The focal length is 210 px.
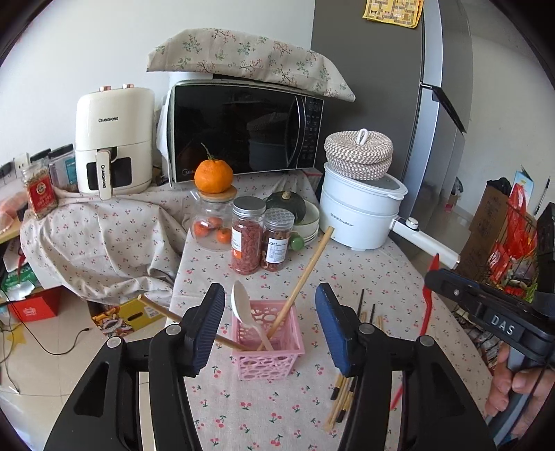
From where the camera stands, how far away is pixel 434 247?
405 mm

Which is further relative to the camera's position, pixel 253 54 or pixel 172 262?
pixel 172 262

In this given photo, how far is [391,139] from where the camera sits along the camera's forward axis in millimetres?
580

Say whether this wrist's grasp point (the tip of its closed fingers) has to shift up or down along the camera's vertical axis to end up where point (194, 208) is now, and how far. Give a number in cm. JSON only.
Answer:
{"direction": "up", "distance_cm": 9.3}

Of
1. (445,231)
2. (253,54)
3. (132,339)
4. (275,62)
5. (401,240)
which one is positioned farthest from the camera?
(445,231)

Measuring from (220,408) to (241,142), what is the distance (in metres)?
0.572

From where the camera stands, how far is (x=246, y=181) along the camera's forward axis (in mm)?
630

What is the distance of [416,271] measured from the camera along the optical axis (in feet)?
1.565

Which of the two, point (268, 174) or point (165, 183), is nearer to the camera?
point (165, 183)

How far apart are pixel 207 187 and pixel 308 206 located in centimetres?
27.0

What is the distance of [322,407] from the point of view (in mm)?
214

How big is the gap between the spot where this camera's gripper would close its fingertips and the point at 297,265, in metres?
0.342

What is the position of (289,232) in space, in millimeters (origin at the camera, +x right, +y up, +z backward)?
(36, 3, -409)

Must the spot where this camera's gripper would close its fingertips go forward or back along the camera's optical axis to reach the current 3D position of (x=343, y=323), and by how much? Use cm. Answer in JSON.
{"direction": "back", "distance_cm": 4.7}

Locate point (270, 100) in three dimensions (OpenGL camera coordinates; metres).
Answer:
(-0.002, 0.358, -0.488)

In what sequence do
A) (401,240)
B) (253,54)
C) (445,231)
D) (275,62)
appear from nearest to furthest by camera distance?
1. (253,54)
2. (275,62)
3. (401,240)
4. (445,231)

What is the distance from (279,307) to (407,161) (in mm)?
618

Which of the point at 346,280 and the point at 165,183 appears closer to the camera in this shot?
the point at 346,280

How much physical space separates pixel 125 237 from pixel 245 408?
0.471 m

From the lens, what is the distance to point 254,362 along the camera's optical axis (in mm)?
215

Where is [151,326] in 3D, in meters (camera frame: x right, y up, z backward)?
(-0.401, -0.311, -0.583)

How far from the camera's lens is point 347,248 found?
1.771 ft

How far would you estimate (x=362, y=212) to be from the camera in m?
0.464

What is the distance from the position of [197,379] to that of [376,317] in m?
0.333

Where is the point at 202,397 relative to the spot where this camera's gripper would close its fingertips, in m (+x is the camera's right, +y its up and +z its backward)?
(-0.092, -0.185, -0.082)

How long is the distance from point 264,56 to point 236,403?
2.226 ft

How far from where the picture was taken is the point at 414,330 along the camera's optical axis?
0.322m
